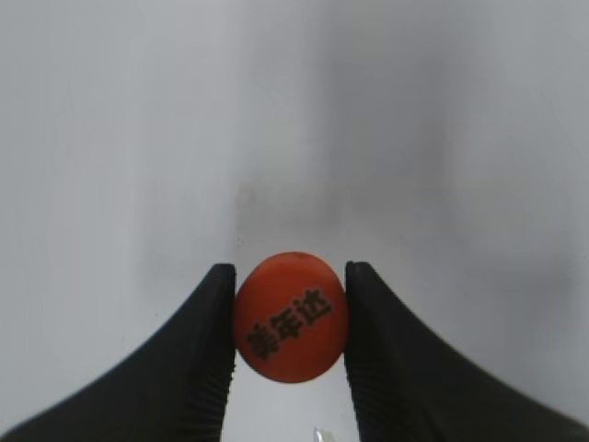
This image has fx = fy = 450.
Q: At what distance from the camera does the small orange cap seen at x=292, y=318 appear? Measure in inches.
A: That's 4.0 inches.
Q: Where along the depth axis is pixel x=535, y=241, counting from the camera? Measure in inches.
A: Roughly 5.4 inches from the viewpoint.
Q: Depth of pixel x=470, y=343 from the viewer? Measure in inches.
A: Roughly 5.5 inches.
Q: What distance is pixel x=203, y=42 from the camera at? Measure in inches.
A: I'd say 5.8 inches.
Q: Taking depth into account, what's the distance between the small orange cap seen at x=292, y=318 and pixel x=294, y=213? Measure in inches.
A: My estimate is 1.9 inches.
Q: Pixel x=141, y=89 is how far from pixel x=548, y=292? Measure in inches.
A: Roughly 5.7 inches.
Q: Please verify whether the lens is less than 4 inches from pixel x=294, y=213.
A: no
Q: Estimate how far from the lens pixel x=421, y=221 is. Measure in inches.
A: Approximately 5.6 inches.
